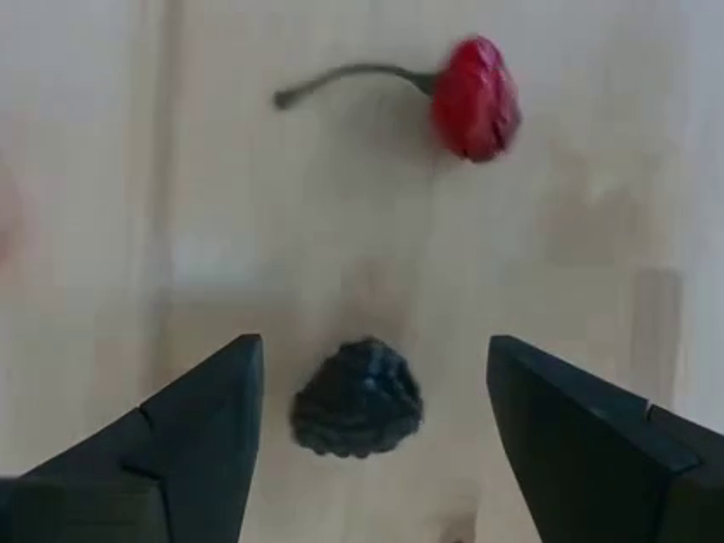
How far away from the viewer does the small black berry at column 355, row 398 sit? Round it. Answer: 11 cm
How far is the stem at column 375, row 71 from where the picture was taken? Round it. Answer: 12 cm
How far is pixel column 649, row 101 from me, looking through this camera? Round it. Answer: 13 cm
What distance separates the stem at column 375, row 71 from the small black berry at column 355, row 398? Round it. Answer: 7 cm
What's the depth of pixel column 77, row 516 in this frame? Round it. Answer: 4 cm
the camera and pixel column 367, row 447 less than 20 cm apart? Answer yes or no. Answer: yes
